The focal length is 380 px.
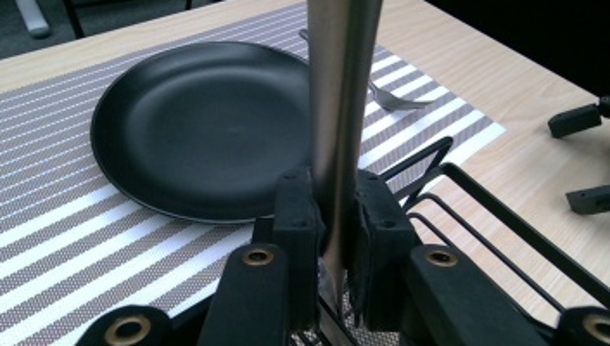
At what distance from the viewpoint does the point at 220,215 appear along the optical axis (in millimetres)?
249

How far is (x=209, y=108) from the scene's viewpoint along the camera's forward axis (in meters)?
0.334

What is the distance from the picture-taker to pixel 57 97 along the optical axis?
0.334 meters

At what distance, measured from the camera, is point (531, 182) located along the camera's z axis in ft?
1.090

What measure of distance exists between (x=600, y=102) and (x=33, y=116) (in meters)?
0.504

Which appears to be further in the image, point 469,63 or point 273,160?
point 469,63

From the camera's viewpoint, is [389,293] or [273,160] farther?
[273,160]

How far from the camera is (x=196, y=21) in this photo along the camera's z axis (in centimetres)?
44.2

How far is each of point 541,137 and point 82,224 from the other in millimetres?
413

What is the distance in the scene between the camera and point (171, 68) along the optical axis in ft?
1.133

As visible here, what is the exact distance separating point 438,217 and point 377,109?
127 millimetres

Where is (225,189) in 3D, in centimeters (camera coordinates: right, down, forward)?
(-6.0, 1.2, 28.2)

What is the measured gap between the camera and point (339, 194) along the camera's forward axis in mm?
86

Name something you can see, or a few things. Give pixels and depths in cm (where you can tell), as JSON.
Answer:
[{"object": "placemat", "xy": [35, 234], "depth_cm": 24.7}, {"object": "plate", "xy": [199, 125], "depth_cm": 32.0}, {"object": "utensil handle", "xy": [343, 78]}]

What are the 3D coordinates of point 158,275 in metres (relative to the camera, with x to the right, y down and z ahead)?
(-0.095, 0.067, 0.239)

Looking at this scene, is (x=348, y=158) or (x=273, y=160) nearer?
(x=348, y=158)

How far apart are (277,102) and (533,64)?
1.082 feet

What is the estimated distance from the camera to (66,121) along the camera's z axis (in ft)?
1.037
